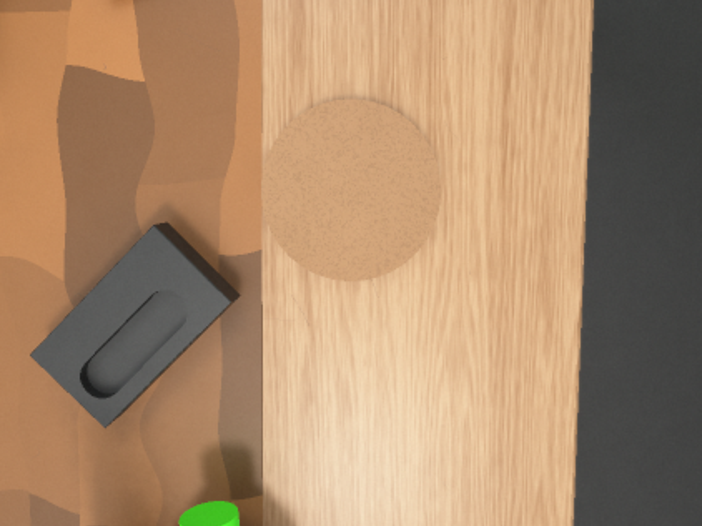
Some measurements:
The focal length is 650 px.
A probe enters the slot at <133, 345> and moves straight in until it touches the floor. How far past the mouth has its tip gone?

0.008 metres.

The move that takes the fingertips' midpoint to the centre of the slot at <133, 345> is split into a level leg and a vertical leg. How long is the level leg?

0.137 metres.

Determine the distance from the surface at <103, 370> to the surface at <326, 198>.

0.152 metres.

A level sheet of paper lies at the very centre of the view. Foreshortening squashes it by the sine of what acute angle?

82°.

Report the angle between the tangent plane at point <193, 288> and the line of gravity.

90°.

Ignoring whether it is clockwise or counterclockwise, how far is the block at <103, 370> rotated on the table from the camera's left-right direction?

45°.

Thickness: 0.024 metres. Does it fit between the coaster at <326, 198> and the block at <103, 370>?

Yes.

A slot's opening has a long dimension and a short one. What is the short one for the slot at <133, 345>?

0.023 metres.

